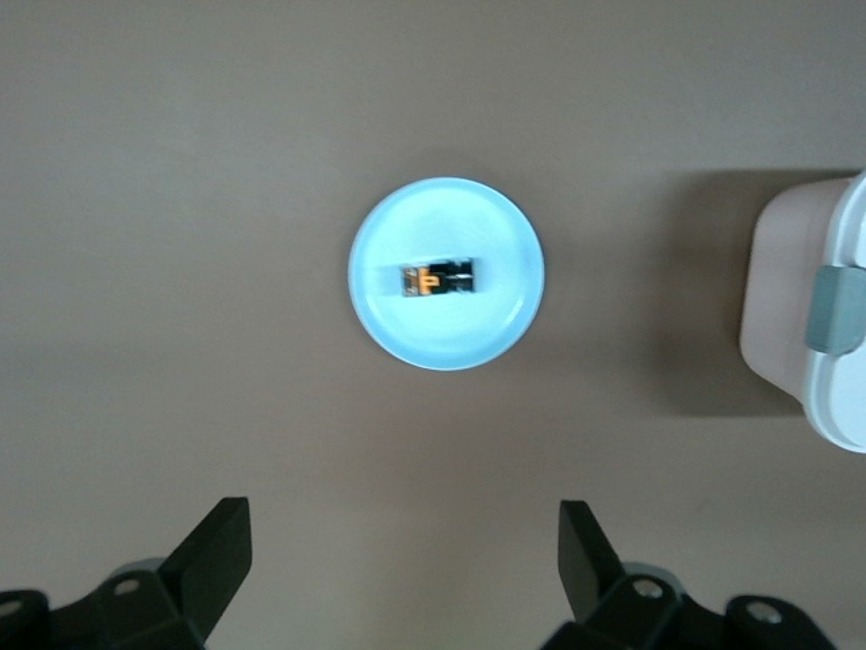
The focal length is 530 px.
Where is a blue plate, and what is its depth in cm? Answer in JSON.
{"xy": [437, 220], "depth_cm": 50.9}
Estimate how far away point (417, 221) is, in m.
0.509
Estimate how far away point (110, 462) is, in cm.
55.5
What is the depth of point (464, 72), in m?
0.482
